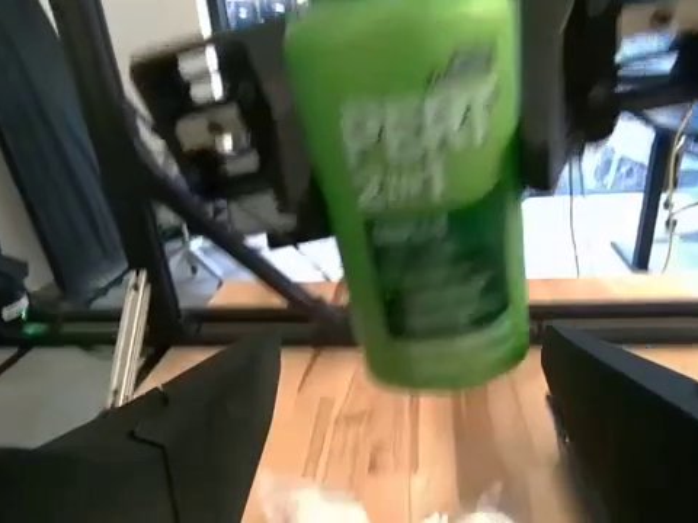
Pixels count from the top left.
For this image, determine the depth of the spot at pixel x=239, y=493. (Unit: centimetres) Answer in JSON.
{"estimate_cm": 8.3}
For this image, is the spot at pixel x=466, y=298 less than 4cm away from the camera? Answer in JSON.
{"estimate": false}
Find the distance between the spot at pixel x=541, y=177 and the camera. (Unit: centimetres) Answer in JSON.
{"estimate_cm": 8.1}
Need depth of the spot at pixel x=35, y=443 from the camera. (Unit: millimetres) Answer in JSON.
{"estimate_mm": 476}
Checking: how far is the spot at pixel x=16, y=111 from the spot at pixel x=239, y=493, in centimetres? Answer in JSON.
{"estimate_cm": 278.3}
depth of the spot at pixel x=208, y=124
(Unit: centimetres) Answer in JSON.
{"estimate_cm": 16.2}
